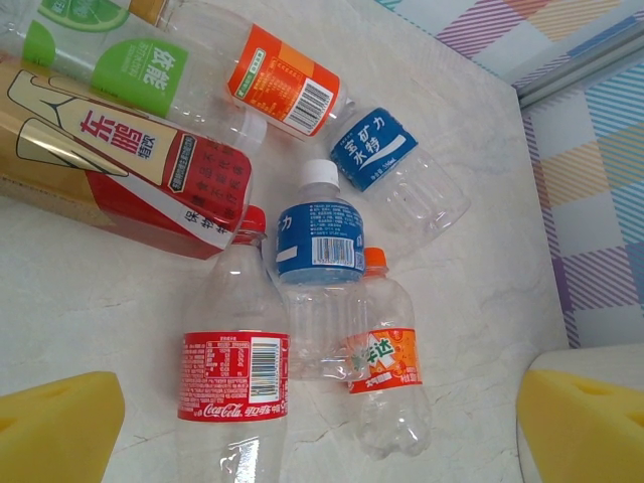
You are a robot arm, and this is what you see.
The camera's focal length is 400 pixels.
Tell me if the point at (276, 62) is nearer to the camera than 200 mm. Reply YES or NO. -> NO.
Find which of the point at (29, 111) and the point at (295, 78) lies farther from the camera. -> The point at (295, 78) is deeper.
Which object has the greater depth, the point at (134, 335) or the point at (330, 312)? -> The point at (330, 312).
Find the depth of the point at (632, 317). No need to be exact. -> The camera is 563 mm from the point at (632, 317).
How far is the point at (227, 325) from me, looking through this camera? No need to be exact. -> I'd say 216 mm.
